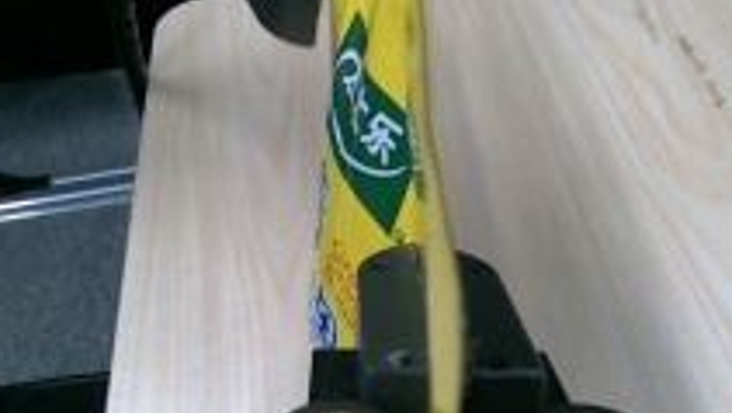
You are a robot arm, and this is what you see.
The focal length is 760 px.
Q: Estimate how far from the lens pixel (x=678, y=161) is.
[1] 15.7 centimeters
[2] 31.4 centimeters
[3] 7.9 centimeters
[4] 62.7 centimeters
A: [2] 31.4 centimeters
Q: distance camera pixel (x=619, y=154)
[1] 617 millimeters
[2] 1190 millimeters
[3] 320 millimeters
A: [3] 320 millimeters
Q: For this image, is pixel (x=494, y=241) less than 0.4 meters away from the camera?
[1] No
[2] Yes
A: [2] Yes
